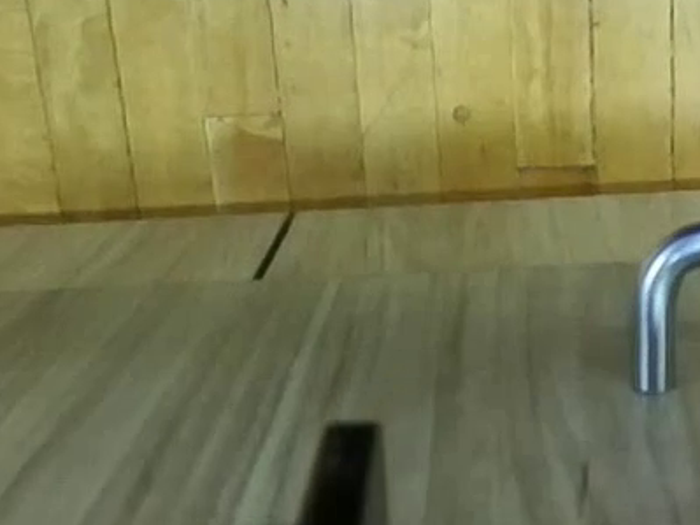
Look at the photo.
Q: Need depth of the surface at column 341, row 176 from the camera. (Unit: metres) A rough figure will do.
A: 0.96
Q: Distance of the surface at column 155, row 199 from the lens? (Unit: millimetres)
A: 985
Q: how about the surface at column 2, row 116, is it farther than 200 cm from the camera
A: No
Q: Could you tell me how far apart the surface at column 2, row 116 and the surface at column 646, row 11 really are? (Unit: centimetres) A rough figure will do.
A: 48
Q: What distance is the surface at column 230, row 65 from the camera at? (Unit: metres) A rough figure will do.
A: 0.95
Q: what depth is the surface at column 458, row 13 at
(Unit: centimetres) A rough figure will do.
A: 92
